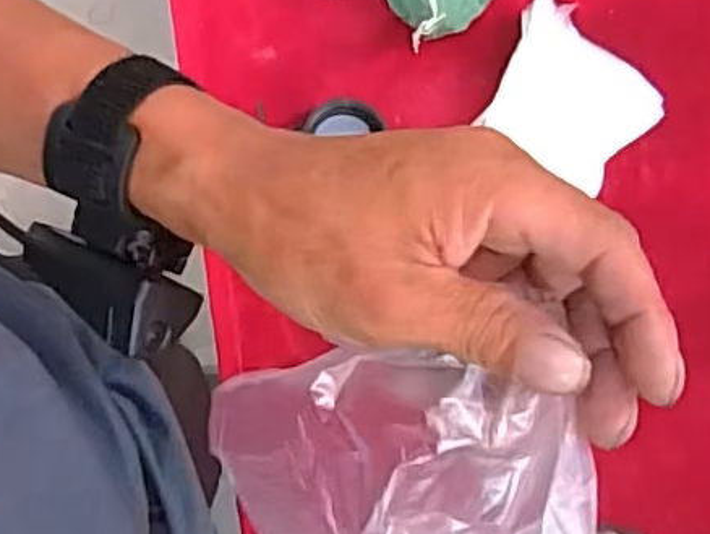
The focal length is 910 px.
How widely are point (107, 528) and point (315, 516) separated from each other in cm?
11.1

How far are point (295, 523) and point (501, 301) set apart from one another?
104mm

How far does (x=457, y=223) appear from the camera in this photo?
0.26 meters

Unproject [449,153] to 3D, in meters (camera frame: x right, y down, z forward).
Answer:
(0.027, -0.033, 0.258)

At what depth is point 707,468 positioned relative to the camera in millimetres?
718

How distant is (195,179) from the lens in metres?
0.28

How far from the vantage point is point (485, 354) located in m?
0.27

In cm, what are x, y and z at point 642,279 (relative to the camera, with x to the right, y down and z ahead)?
(8.1, 0.3, 25.7)

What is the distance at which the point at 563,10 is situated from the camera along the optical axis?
74.6cm

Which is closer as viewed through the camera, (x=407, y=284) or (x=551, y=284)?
(x=407, y=284)

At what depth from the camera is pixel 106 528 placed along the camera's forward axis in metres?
0.36

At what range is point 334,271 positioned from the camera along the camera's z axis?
259 mm

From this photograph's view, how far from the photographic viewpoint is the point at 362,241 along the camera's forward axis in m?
0.26

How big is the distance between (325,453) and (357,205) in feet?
0.27

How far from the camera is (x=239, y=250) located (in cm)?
27.4

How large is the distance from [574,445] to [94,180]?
0.567 feet

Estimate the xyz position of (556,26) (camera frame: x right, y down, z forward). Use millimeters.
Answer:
(169, -202, 749)

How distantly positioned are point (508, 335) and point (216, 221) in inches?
3.71

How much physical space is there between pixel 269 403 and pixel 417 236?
0.276ft
